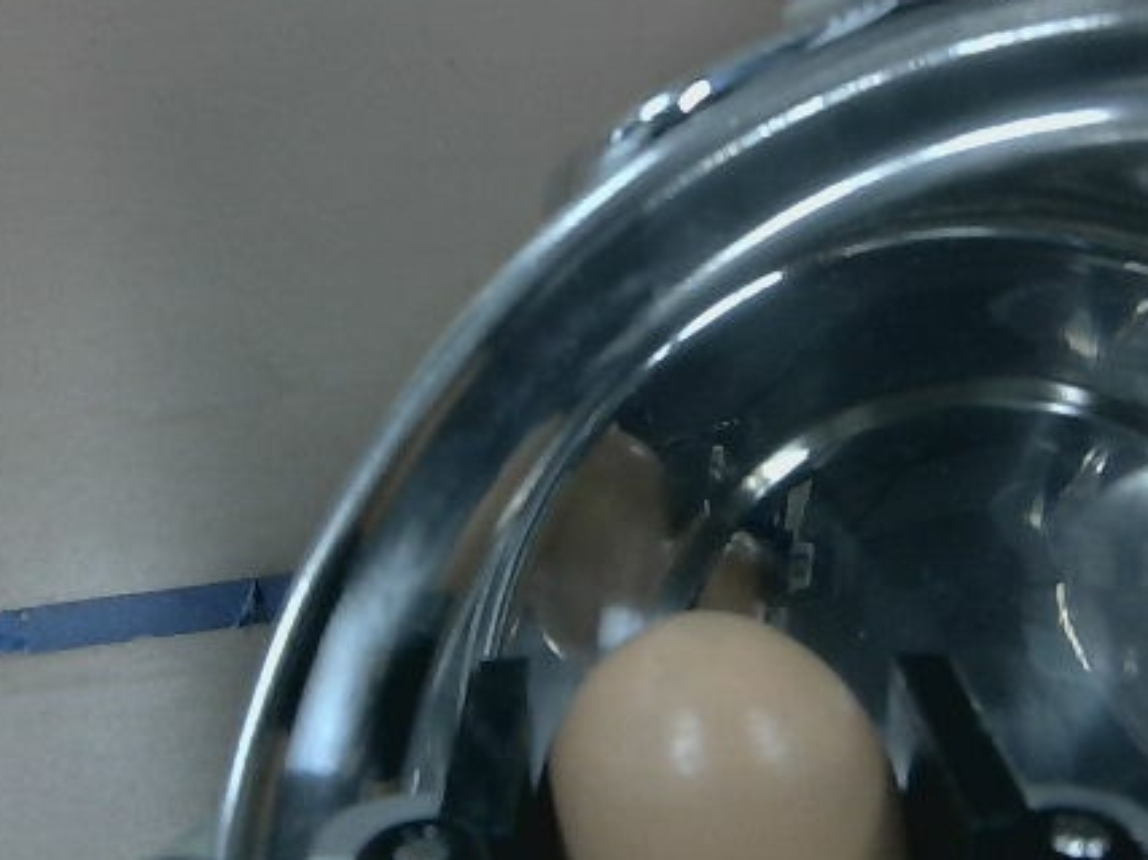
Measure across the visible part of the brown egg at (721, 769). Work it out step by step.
Actual size ≈ 3.7 cm
Opposite edges: (552, 769), (888, 769)
Size in the image = 888 - 552 = 336 px
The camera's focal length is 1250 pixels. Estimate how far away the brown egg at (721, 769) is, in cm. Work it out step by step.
Depth = focal length * actual size / size in the image = 1250 * 3.7 / 336 = 13.8 cm
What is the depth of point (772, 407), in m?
0.253
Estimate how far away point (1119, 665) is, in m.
0.270
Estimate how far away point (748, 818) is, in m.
0.131
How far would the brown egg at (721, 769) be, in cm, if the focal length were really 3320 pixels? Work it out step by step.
Depth = focal length * actual size / size in the image = 3320 * 3.7 / 336 = 36.6 cm
